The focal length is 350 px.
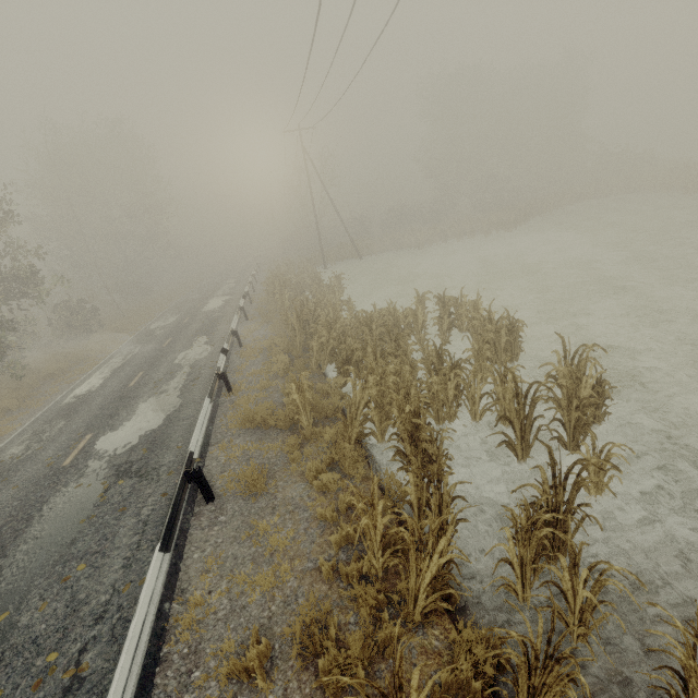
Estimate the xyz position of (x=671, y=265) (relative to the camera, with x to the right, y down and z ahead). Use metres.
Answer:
(13.74, -3.56, 14.88)

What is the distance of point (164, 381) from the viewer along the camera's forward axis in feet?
45.0

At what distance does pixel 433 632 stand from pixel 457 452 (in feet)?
11.9

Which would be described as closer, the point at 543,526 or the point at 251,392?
the point at 543,526

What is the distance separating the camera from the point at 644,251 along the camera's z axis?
17.5 m

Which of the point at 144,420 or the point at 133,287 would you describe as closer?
the point at 144,420

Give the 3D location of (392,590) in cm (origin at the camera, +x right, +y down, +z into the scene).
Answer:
(59, 332, 480)

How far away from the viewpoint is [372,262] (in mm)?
33062

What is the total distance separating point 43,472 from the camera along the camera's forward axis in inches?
363

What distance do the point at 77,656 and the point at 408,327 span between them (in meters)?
11.8

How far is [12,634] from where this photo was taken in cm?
513

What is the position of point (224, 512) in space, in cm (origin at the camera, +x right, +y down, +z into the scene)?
(-244, 319, 682)

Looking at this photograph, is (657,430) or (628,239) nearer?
(657,430)

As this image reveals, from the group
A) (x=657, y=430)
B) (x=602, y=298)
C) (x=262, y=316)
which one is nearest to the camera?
(x=657, y=430)

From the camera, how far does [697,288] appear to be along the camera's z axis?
12.4 metres

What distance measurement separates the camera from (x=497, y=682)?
12.7 ft

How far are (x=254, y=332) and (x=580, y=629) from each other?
16.9m

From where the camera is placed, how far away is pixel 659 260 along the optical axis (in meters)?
15.8

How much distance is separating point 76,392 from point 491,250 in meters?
26.7

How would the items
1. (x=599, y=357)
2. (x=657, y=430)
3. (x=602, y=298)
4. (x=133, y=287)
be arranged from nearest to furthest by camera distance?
(x=657, y=430) < (x=599, y=357) < (x=602, y=298) < (x=133, y=287)
